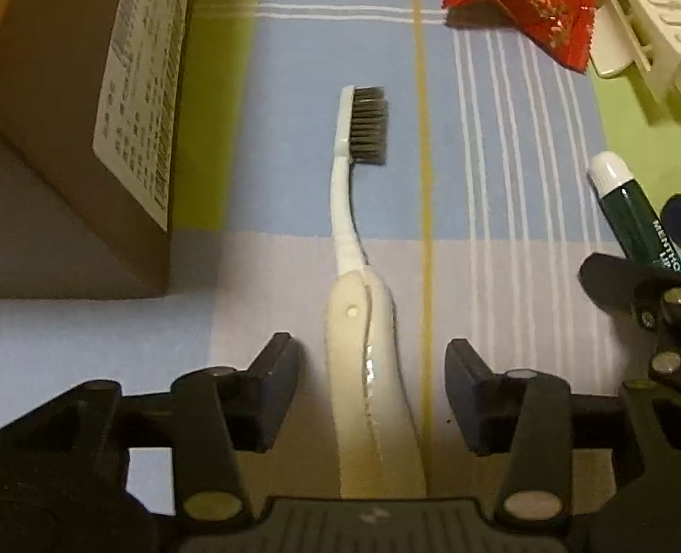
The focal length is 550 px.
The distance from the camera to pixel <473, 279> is 18 cm.
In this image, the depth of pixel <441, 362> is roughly 17 cm.
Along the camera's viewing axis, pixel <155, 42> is 15 cm out.
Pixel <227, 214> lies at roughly 18 cm from the camera.
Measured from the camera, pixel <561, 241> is 18 cm away.
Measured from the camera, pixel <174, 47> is 18 cm away.
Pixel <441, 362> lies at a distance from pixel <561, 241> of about 6 cm.
